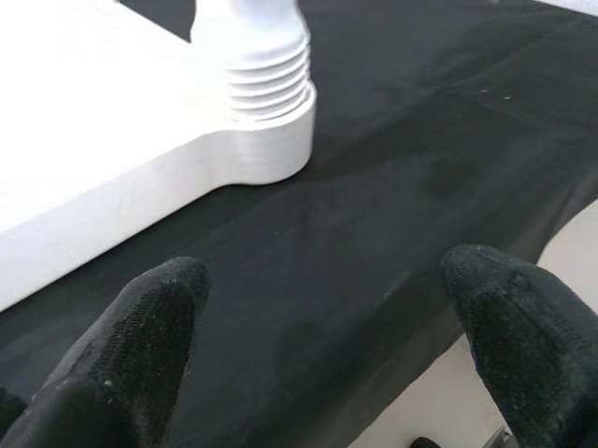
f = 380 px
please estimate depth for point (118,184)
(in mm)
161 mm
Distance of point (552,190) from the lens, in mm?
205 mm
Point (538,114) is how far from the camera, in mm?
246 mm
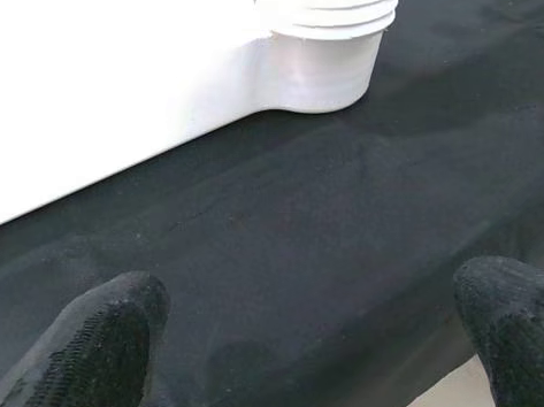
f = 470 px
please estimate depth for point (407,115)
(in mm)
214 mm
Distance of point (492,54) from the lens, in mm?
247 mm
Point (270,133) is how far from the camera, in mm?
205 mm
